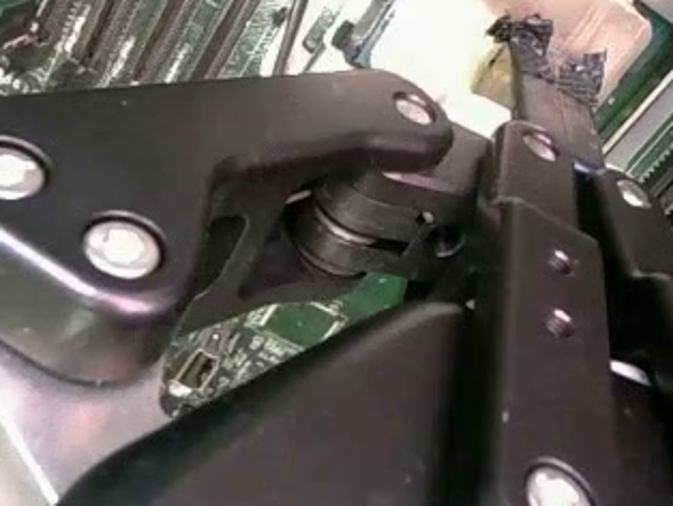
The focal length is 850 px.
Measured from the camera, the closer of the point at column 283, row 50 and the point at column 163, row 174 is the point at column 163, row 174.
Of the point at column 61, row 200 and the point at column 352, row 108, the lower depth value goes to the point at column 61, row 200.
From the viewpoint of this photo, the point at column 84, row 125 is 8.3 cm away.
